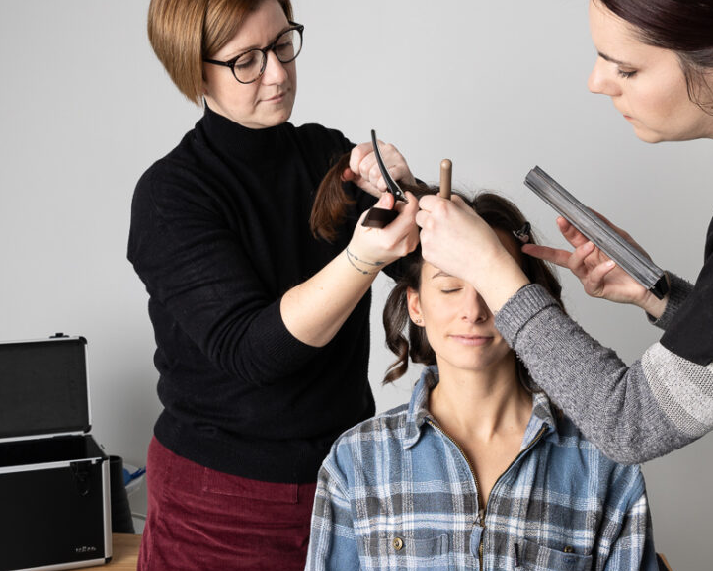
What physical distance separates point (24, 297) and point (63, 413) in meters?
0.84

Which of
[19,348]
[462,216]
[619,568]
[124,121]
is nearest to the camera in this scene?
[462,216]

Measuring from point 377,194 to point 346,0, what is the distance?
1540mm

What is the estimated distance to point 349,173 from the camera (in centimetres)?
162

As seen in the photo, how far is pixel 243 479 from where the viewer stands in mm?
1684

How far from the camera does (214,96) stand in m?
1.62

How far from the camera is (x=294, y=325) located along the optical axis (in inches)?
56.7

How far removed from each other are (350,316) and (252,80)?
0.44 metres

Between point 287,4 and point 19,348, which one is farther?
point 19,348

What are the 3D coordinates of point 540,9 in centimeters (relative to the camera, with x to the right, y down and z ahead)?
(53, -79, 284)

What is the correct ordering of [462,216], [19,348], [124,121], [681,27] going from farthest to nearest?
[124,121], [19,348], [462,216], [681,27]

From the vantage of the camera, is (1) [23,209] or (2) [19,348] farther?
(1) [23,209]

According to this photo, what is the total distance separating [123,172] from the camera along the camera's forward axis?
3.30 m

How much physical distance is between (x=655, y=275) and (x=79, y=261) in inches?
97.4

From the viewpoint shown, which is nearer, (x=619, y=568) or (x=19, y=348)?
(x=619, y=568)

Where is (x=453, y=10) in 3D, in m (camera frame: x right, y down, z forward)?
(0.28, -0.80, 2.91)

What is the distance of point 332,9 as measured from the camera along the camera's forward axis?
303cm

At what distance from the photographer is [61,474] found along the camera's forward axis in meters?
2.57

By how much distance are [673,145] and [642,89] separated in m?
1.80

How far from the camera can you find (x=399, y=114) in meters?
3.00

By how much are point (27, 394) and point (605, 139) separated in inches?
69.6

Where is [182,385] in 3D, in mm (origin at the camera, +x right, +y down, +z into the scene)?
(-300, 172, 1724)

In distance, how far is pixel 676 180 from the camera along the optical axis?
9.29 feet
